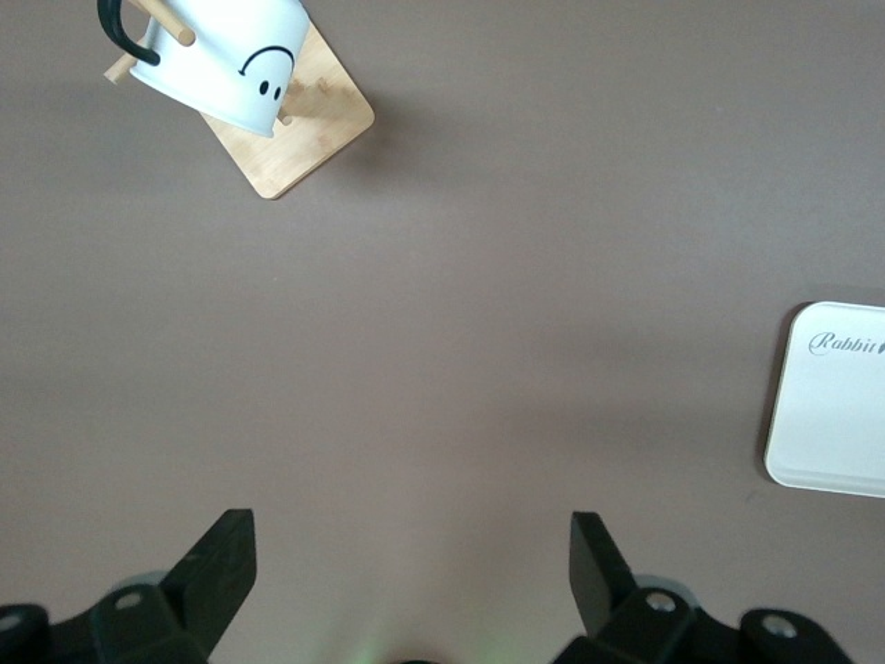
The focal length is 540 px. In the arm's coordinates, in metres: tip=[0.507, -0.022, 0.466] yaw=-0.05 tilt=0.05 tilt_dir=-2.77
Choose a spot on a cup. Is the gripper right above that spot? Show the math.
Cup: pixel (231, 76)
Spot straight below the gripper: (457, 346)
Error right in the picture ≈ -0.120 m
Error up in the picture ≈ 0.200 m
Picture right, in the arm's axes = (cos(yaw), sin(yaw)) = (cos(-0.05), sin(-0.05)) = (0.999, -0.050)
Picture up, in the arm's axes = (-sin(yaw), cos(yaw)) = (0.050, 0.999)
Move = error right × picture right + error up × picture up = -0.120 × (0.999, -0.050) + 0.200 × (0.050, 0.999) = (-0.110, 0.206) m
Target = tip + move = (0.507, -0.022) + (-0.110, 0.206) = (0.397, 0.184) m
Distance to move = √((-0.110)² + 0.206²) = 0.234 m
Lined up (within 0.02 m)? 0.234 ≥ 0.02, so no
